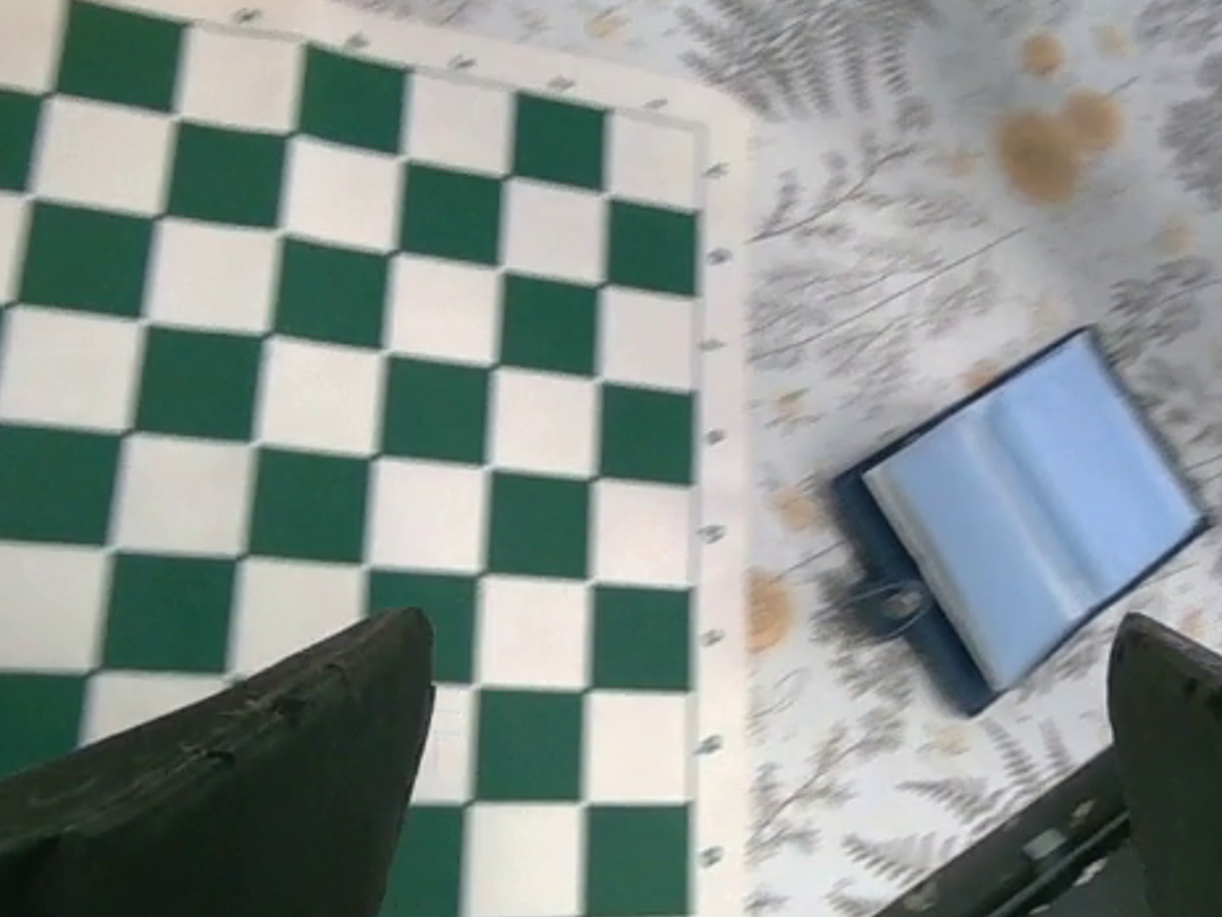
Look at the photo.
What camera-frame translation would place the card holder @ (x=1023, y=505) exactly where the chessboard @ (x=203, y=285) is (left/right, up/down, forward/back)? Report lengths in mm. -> Left: 285 millimeters; up: 73 millimeters; back: 83 millimeters.
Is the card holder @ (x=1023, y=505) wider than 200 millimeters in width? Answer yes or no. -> No.
